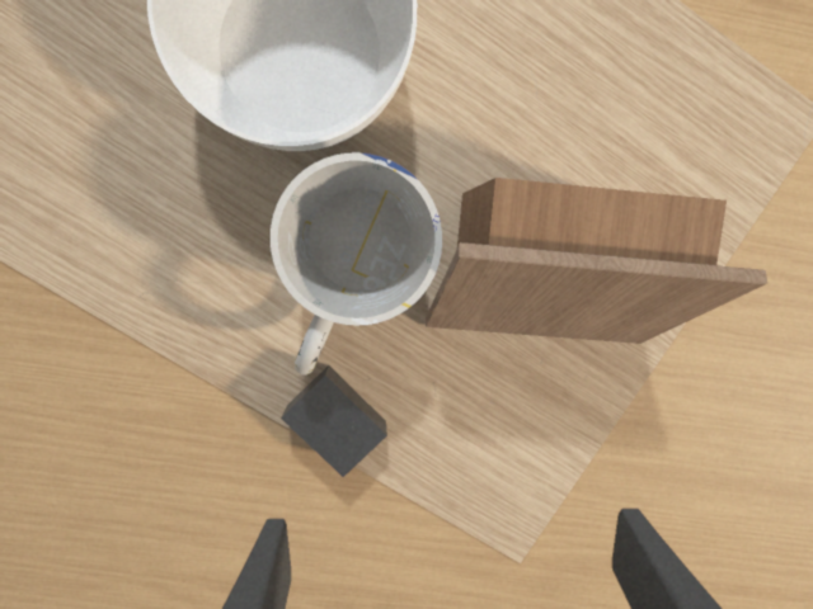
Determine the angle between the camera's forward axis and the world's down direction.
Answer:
approximately 8°
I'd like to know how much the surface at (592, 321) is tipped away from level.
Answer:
approximately 65°
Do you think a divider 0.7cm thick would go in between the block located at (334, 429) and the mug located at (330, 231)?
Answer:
yes
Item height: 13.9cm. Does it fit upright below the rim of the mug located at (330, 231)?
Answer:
no
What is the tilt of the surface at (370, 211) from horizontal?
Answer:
approximately 0°
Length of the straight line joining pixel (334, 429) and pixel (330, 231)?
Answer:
approximately 11.1cm
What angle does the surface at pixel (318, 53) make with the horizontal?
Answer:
approximately 0°
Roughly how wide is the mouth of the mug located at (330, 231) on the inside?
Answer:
approximately 7.0cm
